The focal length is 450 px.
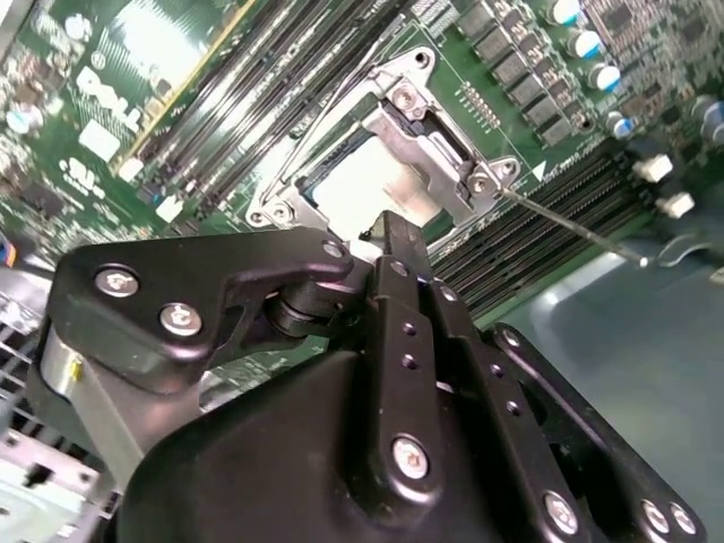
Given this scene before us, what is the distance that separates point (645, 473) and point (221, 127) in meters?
0.173

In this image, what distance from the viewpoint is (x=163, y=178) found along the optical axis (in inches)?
7.09

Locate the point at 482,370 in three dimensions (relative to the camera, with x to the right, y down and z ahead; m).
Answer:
(0.026, 0.022, 0.094)

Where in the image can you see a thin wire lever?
(565, 221)

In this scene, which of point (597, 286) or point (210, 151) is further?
point (597, 286)

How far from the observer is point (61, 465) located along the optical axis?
181 mm

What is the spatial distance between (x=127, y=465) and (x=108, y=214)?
0.167 m

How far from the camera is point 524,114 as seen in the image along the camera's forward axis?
0.171 meters

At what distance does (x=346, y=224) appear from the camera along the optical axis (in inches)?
7.61

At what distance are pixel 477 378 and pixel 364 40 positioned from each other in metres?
0.126

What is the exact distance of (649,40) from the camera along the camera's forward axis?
158mm

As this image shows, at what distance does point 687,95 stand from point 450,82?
8.9 centimetres

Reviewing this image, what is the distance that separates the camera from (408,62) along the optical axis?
6.44 inches

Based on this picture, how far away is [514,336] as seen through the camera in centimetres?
12.6

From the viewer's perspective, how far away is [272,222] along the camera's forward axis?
0.654ft

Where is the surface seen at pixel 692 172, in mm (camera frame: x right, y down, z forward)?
(137, -39, 183)

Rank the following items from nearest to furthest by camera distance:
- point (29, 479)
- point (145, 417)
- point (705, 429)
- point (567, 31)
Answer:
point (145, 417)
point (705, 429)
point (567, 31)
point (29, 479)

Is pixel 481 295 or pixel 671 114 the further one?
pixel 481 295
